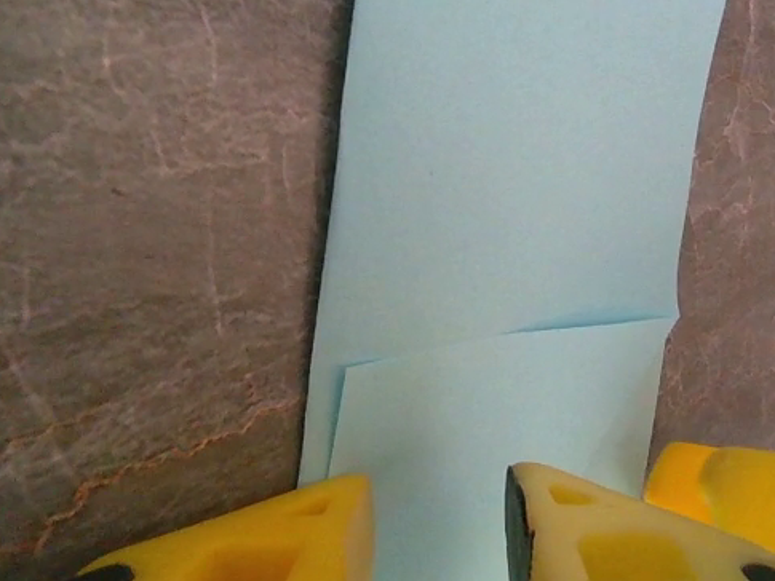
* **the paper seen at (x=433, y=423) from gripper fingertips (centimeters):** 1.2
